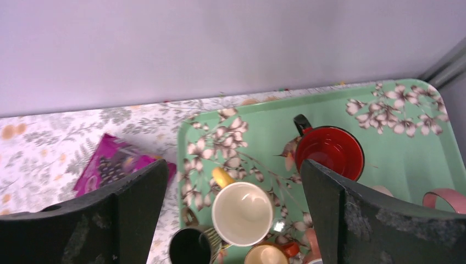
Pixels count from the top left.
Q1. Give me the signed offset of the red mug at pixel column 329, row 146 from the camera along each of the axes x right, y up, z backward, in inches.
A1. (5.7, -0.7, -14.3)

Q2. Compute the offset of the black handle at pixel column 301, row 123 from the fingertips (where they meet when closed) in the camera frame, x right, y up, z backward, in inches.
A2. (3.8, 1.4, -7.5)

